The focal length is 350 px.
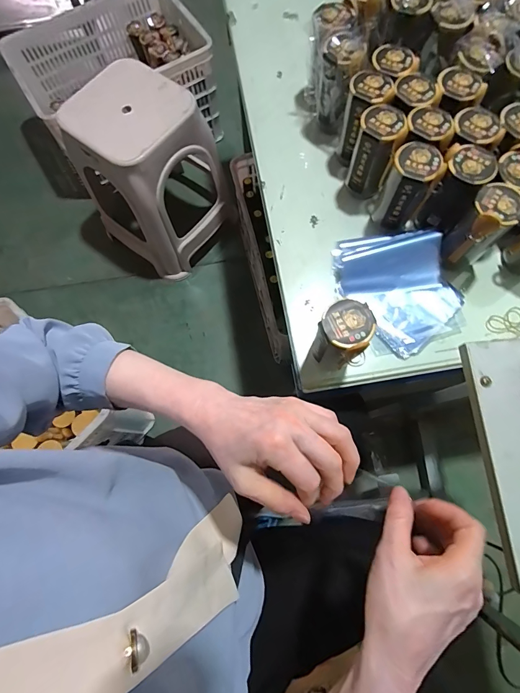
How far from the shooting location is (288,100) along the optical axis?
698mm

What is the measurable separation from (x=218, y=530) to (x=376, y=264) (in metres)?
0.45

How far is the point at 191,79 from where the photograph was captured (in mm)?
1143

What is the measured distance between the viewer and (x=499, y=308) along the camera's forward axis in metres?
0.56

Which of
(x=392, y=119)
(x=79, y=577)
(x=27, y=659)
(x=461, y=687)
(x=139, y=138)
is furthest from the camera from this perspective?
(x=461, y=687)

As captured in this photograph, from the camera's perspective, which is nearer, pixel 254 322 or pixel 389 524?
pixel 389 524

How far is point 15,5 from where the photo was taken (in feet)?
5.25

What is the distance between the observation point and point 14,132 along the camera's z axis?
142.9 cm

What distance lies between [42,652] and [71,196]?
1.51 m

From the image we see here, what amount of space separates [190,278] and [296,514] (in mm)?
1058

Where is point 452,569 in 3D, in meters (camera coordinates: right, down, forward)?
(0.150, 0.175, 0.270)

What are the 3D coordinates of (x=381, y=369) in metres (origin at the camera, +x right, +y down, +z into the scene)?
(0.191, 0.036, 0.543)

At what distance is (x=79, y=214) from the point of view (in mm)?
1289

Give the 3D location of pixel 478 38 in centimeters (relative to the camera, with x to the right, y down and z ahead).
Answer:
(33.7, -47.7, 53.6)

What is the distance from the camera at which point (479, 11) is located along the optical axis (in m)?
0.56

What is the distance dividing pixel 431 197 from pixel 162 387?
0.48 metres

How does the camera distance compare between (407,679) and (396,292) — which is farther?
(396,292)

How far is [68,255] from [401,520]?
1.35m

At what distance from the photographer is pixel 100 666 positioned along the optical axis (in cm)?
20.1

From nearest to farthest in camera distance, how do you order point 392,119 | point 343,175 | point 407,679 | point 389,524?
1. point 407,679
2. point 389,524
3. point 392,119
4. point 343,175

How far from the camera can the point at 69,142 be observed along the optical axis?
898mm

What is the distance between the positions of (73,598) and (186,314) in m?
1.05

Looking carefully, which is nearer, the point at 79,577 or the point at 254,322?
the point at 79,577
